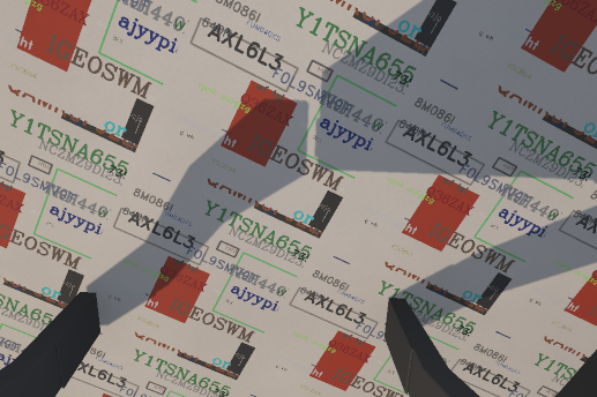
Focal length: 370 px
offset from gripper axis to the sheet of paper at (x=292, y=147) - 2 centimeters to the right, then 6 centimeters up
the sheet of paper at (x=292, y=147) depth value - 10 centimeters
